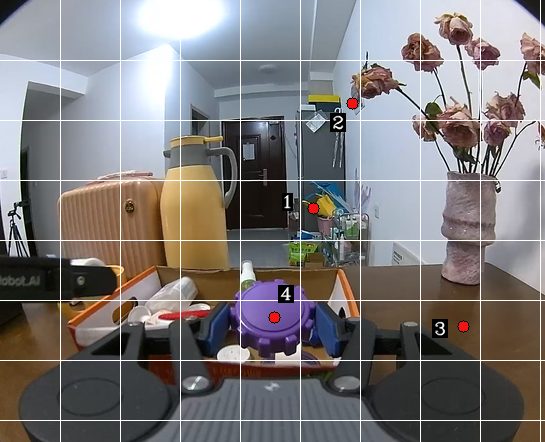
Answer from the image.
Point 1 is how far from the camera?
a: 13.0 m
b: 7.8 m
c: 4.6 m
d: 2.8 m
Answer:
d: 2.8 m
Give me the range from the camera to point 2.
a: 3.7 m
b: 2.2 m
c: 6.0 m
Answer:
b: 2.2 m
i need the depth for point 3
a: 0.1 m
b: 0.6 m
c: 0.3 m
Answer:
c: 0.3 m
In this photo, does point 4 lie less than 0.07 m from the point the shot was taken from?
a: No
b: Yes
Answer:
a: No
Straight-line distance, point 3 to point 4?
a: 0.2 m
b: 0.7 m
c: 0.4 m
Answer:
c: 0.4 m
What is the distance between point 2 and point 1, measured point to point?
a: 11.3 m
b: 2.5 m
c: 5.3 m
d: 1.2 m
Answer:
d: 1.2 m
